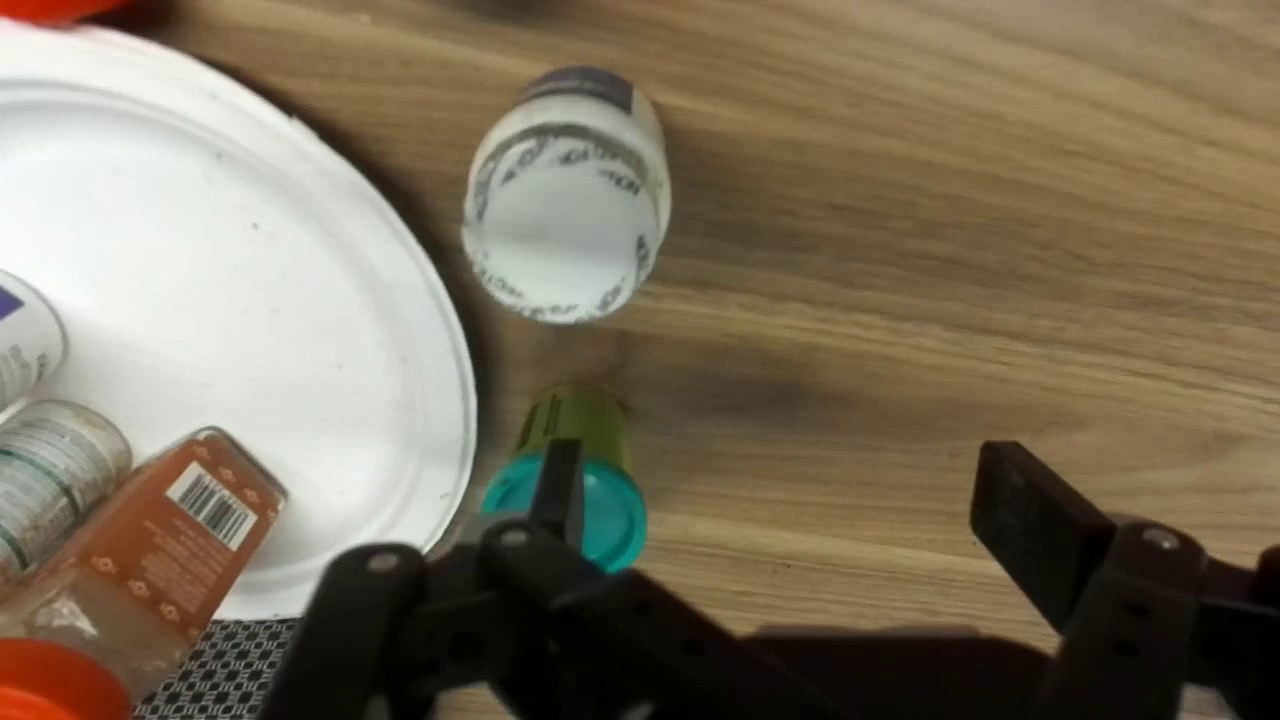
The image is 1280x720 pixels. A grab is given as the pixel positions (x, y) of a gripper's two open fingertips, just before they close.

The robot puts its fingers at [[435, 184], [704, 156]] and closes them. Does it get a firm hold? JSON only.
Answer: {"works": true}

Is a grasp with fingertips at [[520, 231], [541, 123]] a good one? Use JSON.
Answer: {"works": false, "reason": "too_narrow"}

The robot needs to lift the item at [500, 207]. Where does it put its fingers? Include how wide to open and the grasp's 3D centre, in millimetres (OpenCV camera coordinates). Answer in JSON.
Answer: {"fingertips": [[435, 146], [695, 230]], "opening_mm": 64, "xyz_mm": [-18, -42, 175]}

